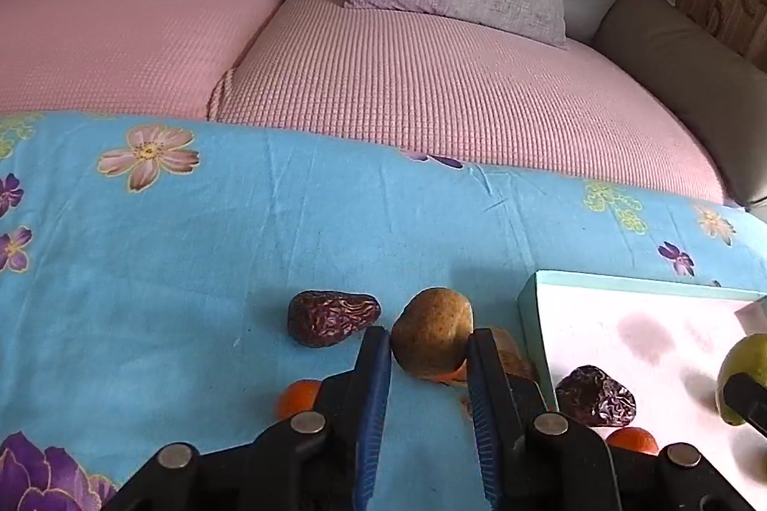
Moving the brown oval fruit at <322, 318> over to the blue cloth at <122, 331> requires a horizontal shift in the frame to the left.
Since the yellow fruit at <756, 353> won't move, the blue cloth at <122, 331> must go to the right in the image to meet it.
